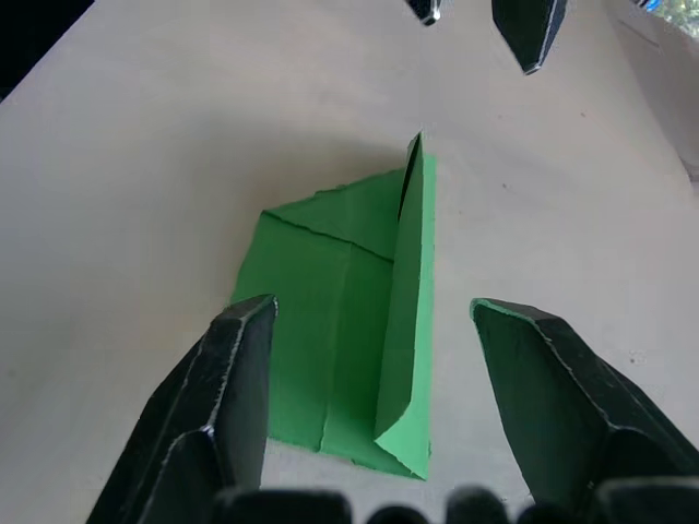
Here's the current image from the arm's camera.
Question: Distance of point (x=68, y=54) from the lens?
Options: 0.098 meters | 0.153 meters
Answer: 0.153 meters

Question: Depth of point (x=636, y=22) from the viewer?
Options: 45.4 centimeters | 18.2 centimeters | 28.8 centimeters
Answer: 45.4 centimeters

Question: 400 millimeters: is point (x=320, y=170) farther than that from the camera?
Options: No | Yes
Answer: No

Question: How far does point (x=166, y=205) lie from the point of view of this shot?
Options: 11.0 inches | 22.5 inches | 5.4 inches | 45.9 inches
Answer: 5.4 inches

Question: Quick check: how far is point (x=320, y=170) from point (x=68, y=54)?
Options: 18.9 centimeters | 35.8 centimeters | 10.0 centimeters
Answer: 10.0 centimeters

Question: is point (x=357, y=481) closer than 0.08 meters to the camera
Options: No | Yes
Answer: No

